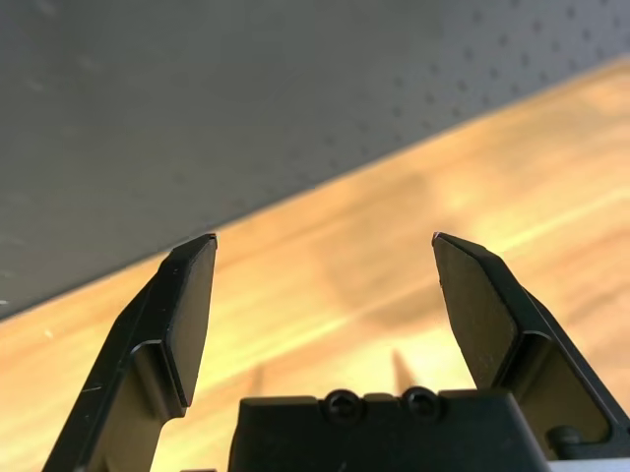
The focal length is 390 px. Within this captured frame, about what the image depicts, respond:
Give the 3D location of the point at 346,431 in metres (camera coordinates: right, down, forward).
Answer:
(0.005, 0.029, 0.058)

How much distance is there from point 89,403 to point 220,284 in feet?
0.68

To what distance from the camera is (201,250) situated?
11.4 centimetres

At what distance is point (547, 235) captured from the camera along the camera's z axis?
242 millimetres

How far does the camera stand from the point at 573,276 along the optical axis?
22.7cm

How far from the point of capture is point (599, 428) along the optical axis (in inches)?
2.60

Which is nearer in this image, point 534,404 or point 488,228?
point 534,404

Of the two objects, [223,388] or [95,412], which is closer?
[95,412]

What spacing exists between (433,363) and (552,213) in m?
0.13

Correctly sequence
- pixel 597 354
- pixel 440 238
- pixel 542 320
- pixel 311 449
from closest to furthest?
pixel 311 449 < pixel 542 320 < pixel 440 238 < pixel 597 354

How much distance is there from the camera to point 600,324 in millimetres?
211

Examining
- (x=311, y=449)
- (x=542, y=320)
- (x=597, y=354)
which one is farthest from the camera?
(x=597, y=354)

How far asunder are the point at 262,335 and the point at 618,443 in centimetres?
20.6

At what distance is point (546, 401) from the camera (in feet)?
0.26

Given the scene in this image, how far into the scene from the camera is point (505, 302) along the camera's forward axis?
0.09 metres

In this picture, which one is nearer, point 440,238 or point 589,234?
point 440,238

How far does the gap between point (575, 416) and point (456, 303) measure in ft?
0.15

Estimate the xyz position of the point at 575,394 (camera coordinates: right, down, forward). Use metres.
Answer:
(0.049, 0.029, 0.072)

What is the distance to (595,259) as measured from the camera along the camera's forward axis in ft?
0.75

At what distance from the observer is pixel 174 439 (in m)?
0.23

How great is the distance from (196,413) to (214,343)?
1.67 inches

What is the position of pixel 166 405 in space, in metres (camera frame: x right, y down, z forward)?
(-0.034, 0.039, 0.089)

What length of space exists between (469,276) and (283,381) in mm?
156
